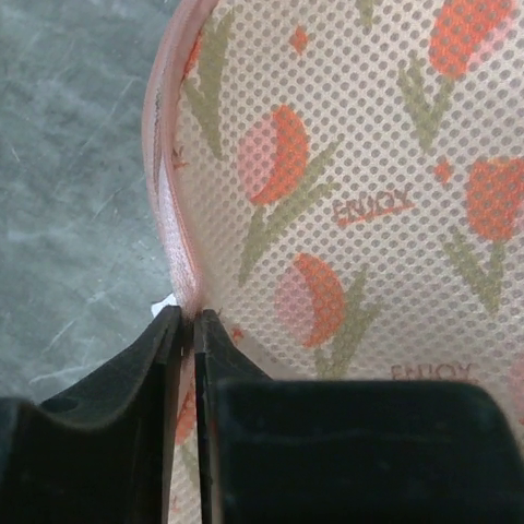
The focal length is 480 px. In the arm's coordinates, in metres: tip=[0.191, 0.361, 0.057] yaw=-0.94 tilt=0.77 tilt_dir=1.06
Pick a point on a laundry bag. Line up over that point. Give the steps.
Laundry bag: pixel (402, 147)
Where the gripper would land: (209, 305)
Error right in the image ≈ 0.059 m
Error up in the image ≈ 0.052 m
Image right, in the arm's axes = (cos(yaw), sin(yaw)) = (cos(-0.94), sin(-0.94)) = (0.590, -0.808)
Image up, in the arm's axes = (-sin(yaw), cos(yaw)) = (0.808, 0.590)
Move = error right * image right + error up * image up = 0.059 * (0.590, -0.808) + 0.052 * (0.808, 0.590) = (0.077, -0.017) m
Target = tip + move = (0.191, 0.361) + (0.077, -0.017) = (0.268, 0.344) m
Distance to move = sqrt(0.077^2 + (-0.017)^2) = 0.079 m
Lined up before the move (within 0.02 m)? 0.079 >= 0.02, so no
